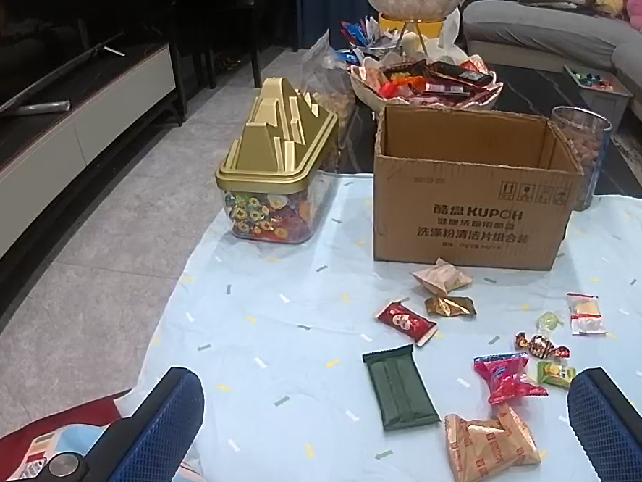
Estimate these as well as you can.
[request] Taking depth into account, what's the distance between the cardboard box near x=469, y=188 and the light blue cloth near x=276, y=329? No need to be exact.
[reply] 10 inches
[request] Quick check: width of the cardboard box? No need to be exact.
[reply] 9 inches
